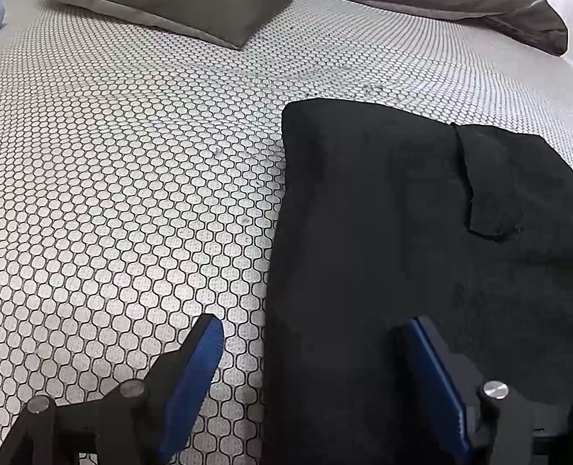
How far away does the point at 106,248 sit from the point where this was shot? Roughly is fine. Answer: 6 inches.
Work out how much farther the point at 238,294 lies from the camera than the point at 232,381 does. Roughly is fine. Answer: 1 inch.
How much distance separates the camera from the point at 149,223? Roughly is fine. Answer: 7 inches.
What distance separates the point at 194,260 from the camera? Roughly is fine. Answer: 6 inches.
